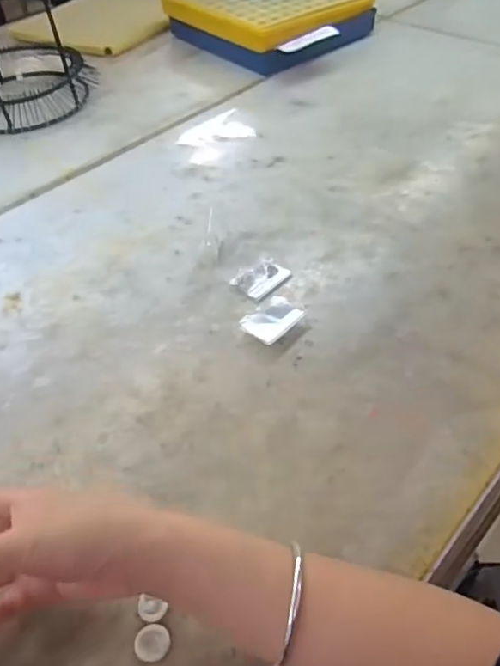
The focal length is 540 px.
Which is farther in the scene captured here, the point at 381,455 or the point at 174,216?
the point at 174,216

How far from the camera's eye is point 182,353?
476 millimetres

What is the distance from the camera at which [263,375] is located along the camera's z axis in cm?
45.4

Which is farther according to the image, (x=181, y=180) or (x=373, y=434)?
(x=181, y=180)

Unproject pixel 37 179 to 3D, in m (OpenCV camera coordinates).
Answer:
(-0.268, -0.194, 0.683)

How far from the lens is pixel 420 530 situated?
1.168 ft

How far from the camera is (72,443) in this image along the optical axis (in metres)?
0.42

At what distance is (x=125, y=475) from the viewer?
395 millimetres

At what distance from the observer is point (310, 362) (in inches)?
18.11

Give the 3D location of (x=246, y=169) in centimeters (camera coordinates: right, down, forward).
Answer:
(-0.4, -20.4, 67.6)

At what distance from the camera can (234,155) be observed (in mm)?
698

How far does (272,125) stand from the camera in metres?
0.75

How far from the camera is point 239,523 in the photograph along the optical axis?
1.196 ft

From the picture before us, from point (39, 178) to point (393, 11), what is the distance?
29.98 inches

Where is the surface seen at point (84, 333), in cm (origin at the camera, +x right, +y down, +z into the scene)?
(-15.3, 0.0, 50.1)

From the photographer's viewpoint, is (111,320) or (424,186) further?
(424,186)

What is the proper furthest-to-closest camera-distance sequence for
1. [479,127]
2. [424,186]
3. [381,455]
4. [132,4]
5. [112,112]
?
[132,4] → [112,112] → [479,127] → [424,186] → [381,455]

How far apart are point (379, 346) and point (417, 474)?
124mm

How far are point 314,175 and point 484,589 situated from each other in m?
0.49

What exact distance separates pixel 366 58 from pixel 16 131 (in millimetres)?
563

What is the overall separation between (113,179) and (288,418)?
41.5 centimetres

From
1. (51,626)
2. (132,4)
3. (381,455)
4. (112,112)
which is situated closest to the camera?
(51,626)

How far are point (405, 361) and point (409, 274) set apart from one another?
0.372 feet
